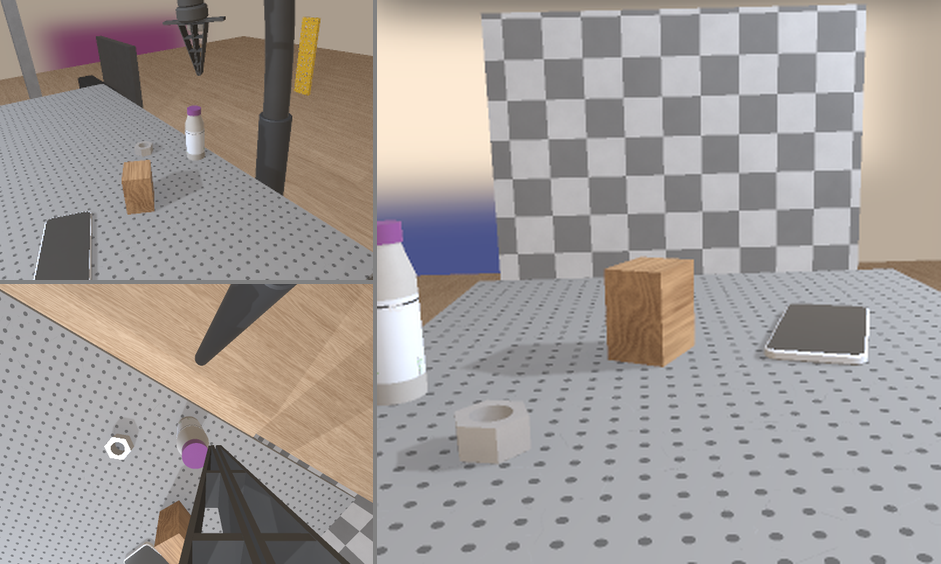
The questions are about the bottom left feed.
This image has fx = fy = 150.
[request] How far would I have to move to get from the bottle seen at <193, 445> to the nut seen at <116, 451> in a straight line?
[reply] Roughly 17.7cm.
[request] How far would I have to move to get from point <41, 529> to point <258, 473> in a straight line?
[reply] Roughly 46.4cm.
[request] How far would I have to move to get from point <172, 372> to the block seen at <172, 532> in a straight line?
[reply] Roughly 87.1cm.
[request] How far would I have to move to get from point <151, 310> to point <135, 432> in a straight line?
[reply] Roughly 90.8cm.
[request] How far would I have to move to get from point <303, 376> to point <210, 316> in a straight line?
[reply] Roughly 72.4cm.
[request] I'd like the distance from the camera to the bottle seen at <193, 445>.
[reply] It's roughly 15.6cm from the lens.
